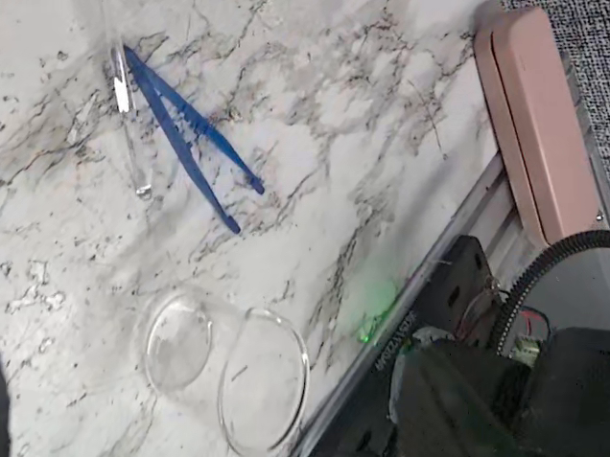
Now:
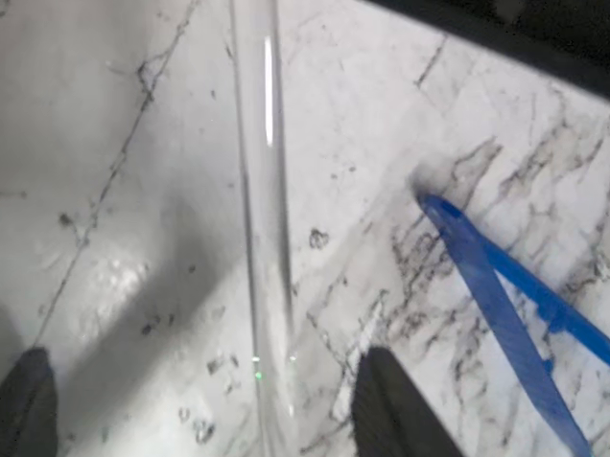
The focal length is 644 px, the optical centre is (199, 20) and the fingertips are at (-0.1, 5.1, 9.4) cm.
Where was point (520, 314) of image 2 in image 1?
[178, 125]
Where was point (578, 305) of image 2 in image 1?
[218, 128]
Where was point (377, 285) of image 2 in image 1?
[94, 85]
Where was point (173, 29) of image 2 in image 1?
out of view
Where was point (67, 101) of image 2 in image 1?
out of view
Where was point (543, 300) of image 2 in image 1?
[195, 119]
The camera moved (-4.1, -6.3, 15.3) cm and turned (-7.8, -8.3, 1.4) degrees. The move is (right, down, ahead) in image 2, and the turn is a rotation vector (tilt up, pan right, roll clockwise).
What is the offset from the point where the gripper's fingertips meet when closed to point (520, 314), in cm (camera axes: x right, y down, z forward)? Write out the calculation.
Same point in image 1: (178, 125)
Lens distortion: small
Corrected for the turn = (178, 125) rotated by (7.8, 8.3, -1.4) degrees = (273, 36)
Disparity in y = 36 - 314 = -278 px
Pixels from centre = 36 - 20 = 16 px
Depth = (focal length * move down - pixels from centre * move ahead) / disparity = (644 * (-6.3) - 16 * 15.3) / (-278) = (-4057.2 - 244.8) / (-278) = -4302 / (-278) = 15.5 cm
Right of the camera ~ 7.7 cm
Down from the camera ~ 6.6 cm
From the fingertips = (right, down, depth) - fingertips = (7.7, 6.6, 15.5) - (-0.1, 5.1, 9.4) = (7.8, 1.5, 6.1) cm
Between the fingers? no
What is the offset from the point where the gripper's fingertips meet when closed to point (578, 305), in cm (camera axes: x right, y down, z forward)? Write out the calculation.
Same point in image 1: (218, 128)
Lens distortion: small
Corrected for the turn = (218, 128) rotated by (7.8, 8.3, -1.4) degrees = (313, 39)
Disparity in y = 39 - 305 = -266 px
Pixels from centre = 39 - 20 = 19 px
Depth = (focal length * move down - pixels from centre * move ahead) / disparity = (644 * (-6.3) - 19 * 15.3) / (-266) = (-4057.2 - 290.7) / (-266) = -4347.9 / (-266) = 16.3 cm
Right of the camera ~ 9.5 cm
Down from the camera ~ 6.8 cm
From the fingertips = (right, down, depth) - fingertips = (9.5, 6.8, 16.3) - (-0.1, 5.1, 9.4) = (9.6, 1.7, 6.9) cm
Between the fingers? no
